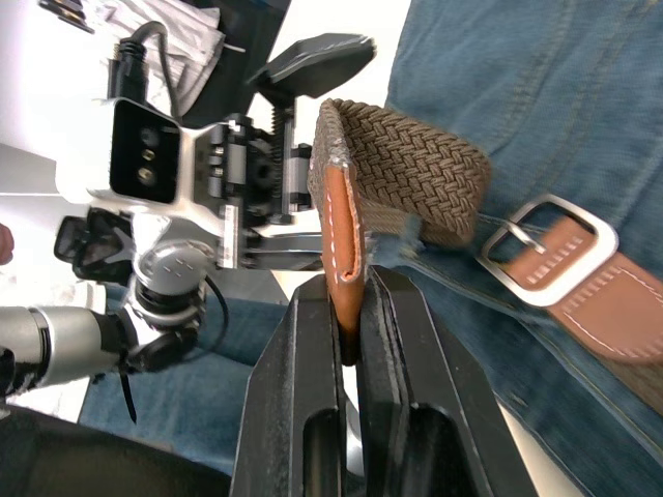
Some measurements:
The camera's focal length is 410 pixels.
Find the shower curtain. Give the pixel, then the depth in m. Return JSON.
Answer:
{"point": null, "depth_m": null}
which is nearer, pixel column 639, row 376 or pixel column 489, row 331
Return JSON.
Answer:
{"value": "pixel column 639, row 376"}
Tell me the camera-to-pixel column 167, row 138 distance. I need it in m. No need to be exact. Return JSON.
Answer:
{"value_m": 0.19}
